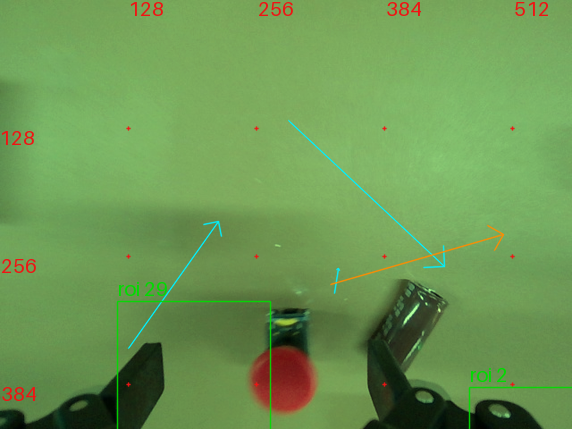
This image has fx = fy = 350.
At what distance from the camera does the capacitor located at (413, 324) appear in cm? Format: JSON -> {"result_cm": 24.4}
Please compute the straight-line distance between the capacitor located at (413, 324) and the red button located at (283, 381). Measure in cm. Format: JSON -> {"result_cm": 10.5}
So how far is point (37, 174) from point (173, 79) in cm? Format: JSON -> {"result_cm": 13.1}
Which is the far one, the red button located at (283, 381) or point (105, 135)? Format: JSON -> {"result": "point (105, 135)"}
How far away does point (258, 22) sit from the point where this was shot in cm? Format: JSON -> {"result_cm": 24.8}
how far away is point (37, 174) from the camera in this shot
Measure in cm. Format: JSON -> {"result_cm": 26.8}
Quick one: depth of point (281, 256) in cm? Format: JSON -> {"result_cm": 26.3}
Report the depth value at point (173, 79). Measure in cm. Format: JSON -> {"result_cm": 25.5}
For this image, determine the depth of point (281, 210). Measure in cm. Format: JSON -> {"result_cm": 26.0}
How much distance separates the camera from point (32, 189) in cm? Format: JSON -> {"result_cm": 26.9}
